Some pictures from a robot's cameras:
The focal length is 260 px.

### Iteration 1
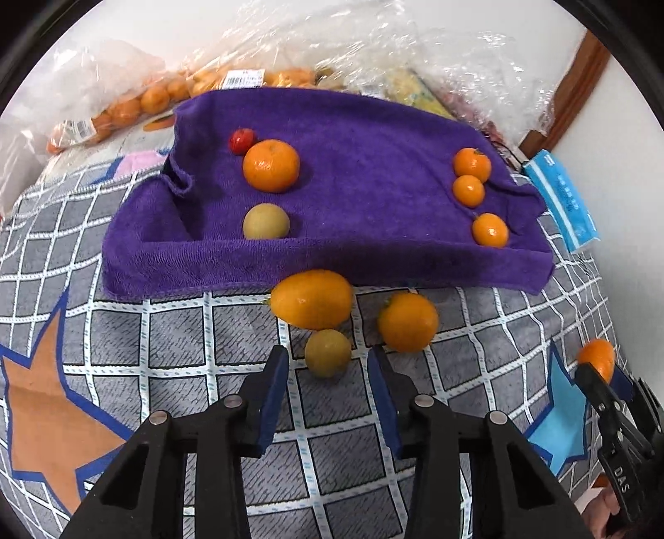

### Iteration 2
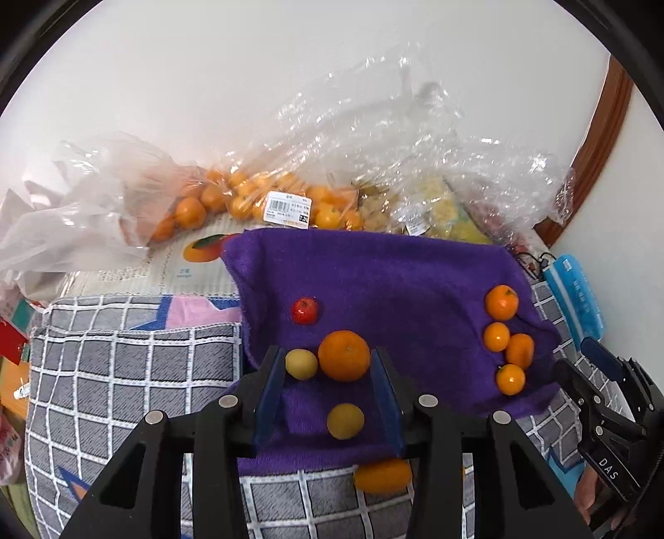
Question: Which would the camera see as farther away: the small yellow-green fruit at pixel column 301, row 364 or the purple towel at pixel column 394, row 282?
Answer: The purple towel

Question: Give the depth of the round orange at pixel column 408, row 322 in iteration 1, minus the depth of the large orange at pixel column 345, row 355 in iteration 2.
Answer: -2.2 inches

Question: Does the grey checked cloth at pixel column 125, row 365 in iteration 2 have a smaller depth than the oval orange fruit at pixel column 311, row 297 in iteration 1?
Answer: No

